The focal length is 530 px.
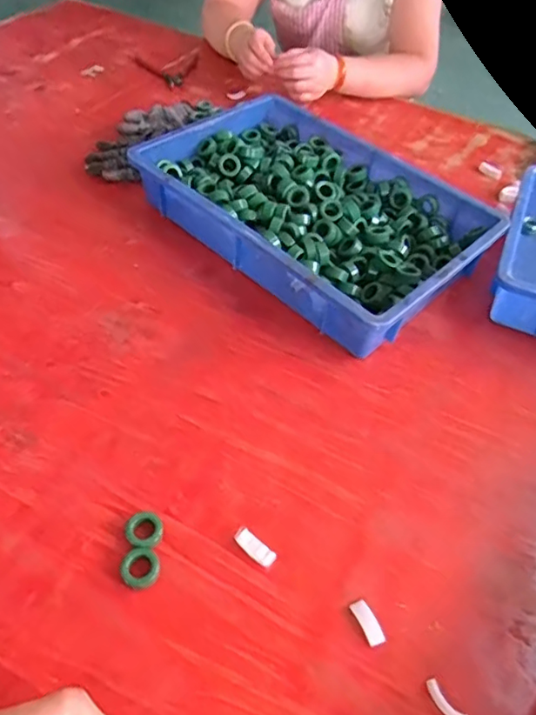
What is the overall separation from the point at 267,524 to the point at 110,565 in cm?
13.7

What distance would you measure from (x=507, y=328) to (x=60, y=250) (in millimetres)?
579

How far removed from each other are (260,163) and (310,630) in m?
0.590

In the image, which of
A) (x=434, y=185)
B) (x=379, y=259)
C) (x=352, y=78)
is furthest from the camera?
(x=352, y=78)

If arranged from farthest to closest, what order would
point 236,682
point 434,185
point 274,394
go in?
point 434,185, point 274,394, point 236,682

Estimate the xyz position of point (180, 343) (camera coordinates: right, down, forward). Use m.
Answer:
(-0.101, -0.017, 0.617)

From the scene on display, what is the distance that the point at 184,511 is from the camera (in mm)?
485

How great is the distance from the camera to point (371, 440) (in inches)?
21.83

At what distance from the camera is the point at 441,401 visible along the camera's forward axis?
58.3 cm

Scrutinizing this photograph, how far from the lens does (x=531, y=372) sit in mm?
623

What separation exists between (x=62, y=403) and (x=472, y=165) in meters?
0.758

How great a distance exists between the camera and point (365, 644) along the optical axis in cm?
42.3

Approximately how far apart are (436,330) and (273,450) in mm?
271

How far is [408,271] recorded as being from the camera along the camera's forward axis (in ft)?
2.085

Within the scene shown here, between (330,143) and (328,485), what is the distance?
534mm

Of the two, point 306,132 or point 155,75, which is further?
point 155,75

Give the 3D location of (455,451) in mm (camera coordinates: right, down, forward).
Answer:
(191, 96, 544)

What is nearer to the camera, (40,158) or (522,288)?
(522,288)

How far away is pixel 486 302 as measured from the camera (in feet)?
2.263

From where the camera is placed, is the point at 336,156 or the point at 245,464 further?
the point at 336,156

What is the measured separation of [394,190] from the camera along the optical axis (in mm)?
753

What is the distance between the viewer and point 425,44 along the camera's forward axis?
3.553 ft

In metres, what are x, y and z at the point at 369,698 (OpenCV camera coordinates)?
(0.076, 0.256, 0.400)
